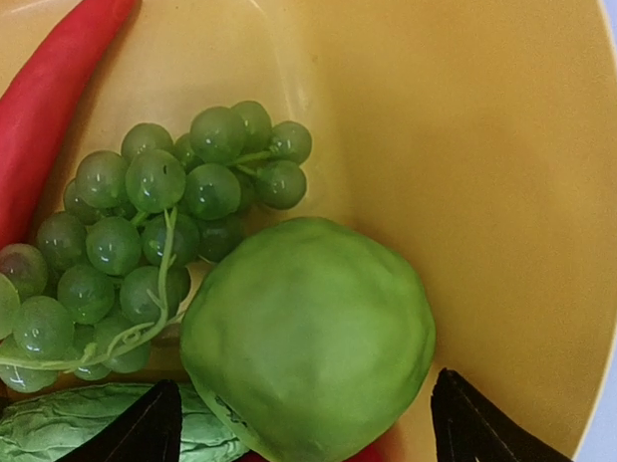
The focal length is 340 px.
Query: does the spot at 431,148 exceed 2 inches in distance from the camera
Result: yes
Query: Compute the depth of the spot at 58,242 in camera coordinates. Give it in inches.
Result: about 3.4 inches
Query: Tell me the distance from the viewpoint to the spot at 515,69. Give it in inches.
Result: about 2.3 inches
Query: Give me the depth of the spot at 200,44. Give it in inches.
Result: about 4.7 inches
Query: Could you estimate how far the spot at 517,184 is from the camera (inches)?
Result: about 2.7 inches
Query: Let me check the distance from the spot at 435,67 to the spot at 58,242. Give it in inches.
Result: about 4.7 inches
Query: Between the spot at 435,67 and the spot at 134,22, how much farther out is the latter (inches)?
Result: about 1.1 inches
Query: Distance, the spot at 134,22 to the spot at 515,69 (inches)?
Result: about 5.2 inches
